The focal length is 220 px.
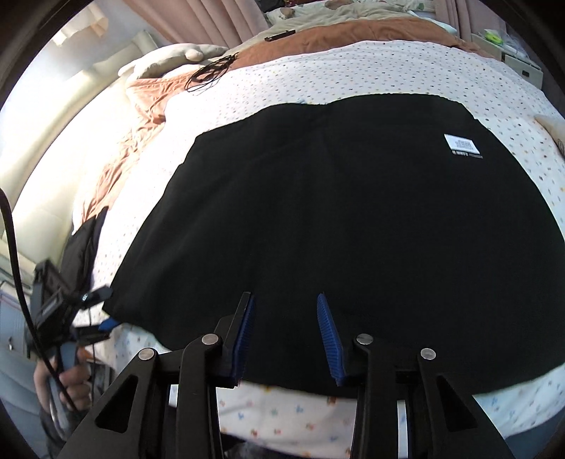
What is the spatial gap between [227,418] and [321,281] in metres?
0.156

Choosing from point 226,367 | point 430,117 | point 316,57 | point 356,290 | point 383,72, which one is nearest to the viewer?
point 226,367

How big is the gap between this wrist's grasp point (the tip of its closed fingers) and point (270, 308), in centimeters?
4.6

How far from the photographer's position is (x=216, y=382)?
6.2 centimetres

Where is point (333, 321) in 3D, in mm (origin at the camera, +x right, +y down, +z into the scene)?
(22, 35, 94)

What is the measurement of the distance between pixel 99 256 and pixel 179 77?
32.99 inches

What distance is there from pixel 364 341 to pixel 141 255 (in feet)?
1.030

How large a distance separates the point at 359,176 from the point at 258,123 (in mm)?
210

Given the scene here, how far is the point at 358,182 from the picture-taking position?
200 mm

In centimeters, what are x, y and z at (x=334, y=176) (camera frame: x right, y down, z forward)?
(5.1, -7.0, 21.5)

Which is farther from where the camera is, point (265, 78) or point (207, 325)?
point (265, 78)

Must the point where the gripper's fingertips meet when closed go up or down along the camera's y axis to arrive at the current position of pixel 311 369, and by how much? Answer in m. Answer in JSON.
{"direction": "down", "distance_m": 0.056}

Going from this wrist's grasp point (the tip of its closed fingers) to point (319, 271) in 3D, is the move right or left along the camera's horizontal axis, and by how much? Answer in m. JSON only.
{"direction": "right", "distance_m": 0.026}

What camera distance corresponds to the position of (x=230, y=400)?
15.5cm

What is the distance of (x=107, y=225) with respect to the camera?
17.26 inches

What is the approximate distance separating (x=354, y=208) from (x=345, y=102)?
0.202m

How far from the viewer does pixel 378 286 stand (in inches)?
5.89

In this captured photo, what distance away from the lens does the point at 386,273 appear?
151 millimetres

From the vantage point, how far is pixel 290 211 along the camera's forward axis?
213 mm

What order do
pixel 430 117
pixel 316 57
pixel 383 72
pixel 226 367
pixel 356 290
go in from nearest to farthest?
pixel 226 367
pixel 356 290
pixel 430 117
pixel 383 72
pixel 316 57

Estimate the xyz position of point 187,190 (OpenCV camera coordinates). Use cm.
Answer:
(-14.5, -7.8, 29.5)

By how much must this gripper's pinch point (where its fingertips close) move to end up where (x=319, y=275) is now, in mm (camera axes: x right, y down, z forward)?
(26, -11, 41)

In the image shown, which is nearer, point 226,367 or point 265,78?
point 226,367

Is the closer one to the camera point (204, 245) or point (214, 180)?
point (204, 245)

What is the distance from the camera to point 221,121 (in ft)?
1.486

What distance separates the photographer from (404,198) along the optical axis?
173mm
